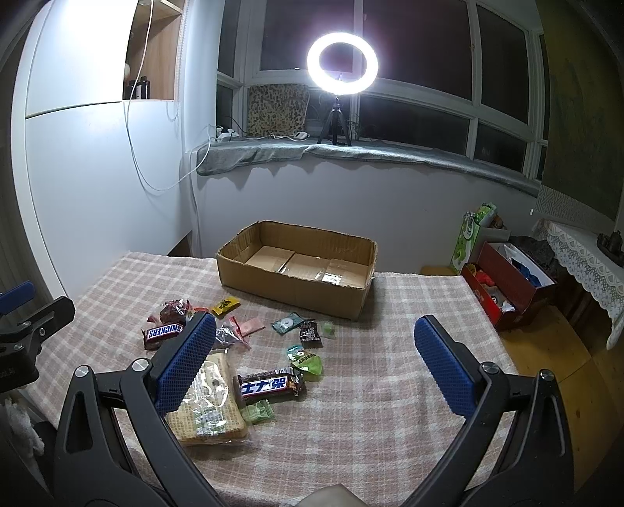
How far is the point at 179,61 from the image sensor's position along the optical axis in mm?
575

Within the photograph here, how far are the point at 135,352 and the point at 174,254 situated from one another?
72.3 cm

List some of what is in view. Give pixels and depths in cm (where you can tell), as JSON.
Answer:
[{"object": "big clear-wrapped cracker pack", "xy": [209, 402]}, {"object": "red box", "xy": [507, 289], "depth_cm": 61.9}, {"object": "empty cardboard box", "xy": [296, 269], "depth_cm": 46.5}, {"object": "ring light", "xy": [342, 62]}]

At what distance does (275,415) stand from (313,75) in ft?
3.125

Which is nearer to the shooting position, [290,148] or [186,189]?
[290,148]

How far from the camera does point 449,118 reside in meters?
1.301

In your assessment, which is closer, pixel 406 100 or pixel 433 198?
pixel 433 198

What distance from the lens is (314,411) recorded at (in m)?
0.221

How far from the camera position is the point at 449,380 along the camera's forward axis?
0.231ft

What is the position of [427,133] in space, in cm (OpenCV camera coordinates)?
(77.2, -76.4, 136.5)

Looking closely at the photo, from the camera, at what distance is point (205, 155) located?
0.752 meters

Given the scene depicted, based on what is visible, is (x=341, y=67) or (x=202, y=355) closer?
(x=202, y=355)

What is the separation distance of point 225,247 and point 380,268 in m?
0.698

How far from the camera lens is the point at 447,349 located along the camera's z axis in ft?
0.253

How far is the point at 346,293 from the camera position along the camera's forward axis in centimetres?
32.9

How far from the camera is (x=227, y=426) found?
0.171m

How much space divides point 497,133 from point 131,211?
220.1 cm

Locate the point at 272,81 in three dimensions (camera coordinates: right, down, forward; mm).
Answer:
(-248, -1017, 1220)
